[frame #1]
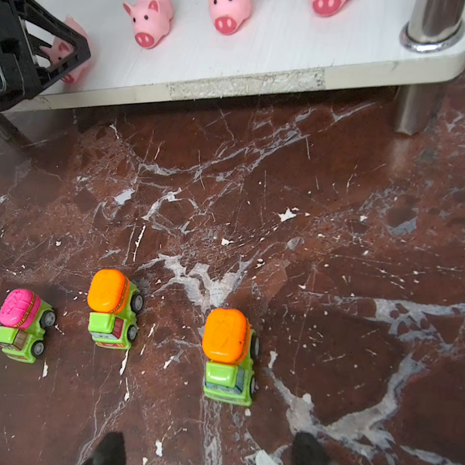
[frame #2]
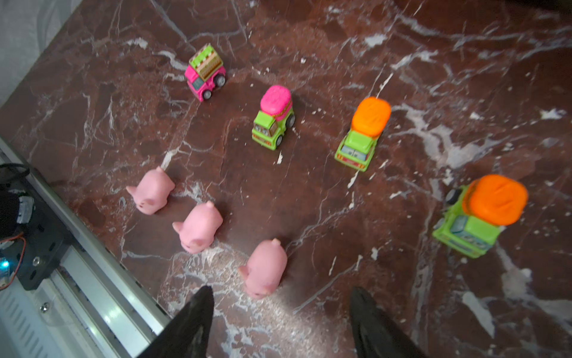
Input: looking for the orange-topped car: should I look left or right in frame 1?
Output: Left
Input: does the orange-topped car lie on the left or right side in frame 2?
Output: Right
